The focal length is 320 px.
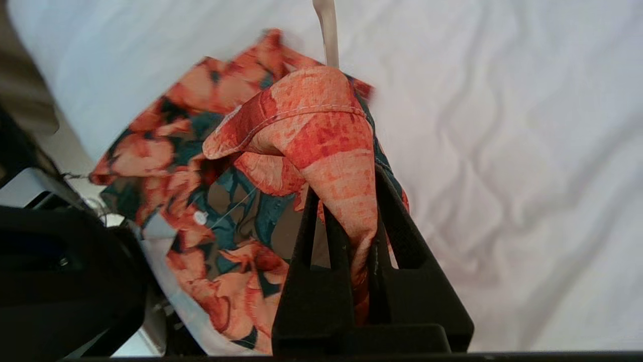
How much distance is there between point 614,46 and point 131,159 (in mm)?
558

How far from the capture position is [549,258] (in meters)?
0.30

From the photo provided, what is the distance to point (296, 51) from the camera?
394 millimetres

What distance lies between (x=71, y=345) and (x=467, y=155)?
531 millimetres

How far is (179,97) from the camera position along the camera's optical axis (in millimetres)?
437

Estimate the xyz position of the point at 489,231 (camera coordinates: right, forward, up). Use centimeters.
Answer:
(16.1, 31.4, -4.6)

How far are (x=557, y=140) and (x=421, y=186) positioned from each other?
0.433ft

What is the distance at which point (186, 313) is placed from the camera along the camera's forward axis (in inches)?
17.87

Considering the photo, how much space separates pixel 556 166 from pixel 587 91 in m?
0.07

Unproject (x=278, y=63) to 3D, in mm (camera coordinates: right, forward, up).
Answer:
(-55, 394, 147)

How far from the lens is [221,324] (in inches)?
15.86

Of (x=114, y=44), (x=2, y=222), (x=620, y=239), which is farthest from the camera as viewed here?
(x=114, y=44)

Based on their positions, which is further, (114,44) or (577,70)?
(114,44)

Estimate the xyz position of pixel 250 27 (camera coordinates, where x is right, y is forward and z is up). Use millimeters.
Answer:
(-94, 415, 202)

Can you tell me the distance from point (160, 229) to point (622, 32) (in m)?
0.55

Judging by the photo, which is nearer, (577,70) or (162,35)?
(577,70)

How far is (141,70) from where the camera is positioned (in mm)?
467

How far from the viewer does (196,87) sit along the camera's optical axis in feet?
1.41

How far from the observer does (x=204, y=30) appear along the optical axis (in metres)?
0.44

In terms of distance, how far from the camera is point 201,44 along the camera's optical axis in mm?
440

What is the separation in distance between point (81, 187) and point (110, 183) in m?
0.16

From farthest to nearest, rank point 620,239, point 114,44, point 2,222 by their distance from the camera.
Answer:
1. point 114,44
2. point 2,222
3. point 620,239
